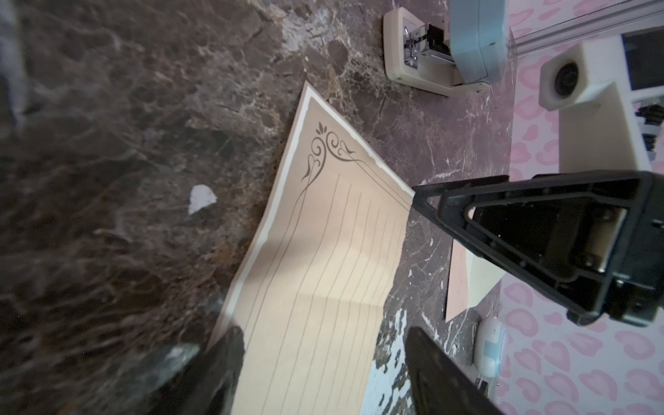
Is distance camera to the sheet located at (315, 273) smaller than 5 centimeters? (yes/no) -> no
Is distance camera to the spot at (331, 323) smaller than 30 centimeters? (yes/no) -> yes
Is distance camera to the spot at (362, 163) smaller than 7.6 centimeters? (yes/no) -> no
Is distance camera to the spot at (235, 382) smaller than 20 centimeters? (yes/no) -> yes
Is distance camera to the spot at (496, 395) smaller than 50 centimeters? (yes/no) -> no
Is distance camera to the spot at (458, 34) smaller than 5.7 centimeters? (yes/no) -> no
